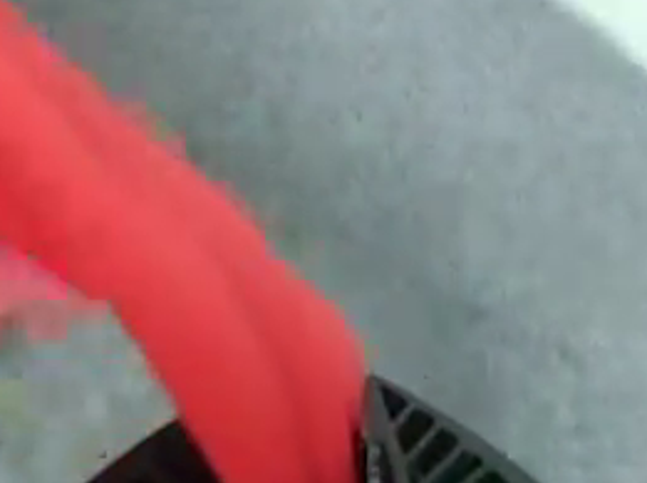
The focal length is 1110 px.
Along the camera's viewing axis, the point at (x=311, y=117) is 39.9 cm out.
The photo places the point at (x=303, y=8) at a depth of 40.7 cm.
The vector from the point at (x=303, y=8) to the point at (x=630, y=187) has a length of 15.9 cm.
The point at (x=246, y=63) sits 39.3 cm from the camera.
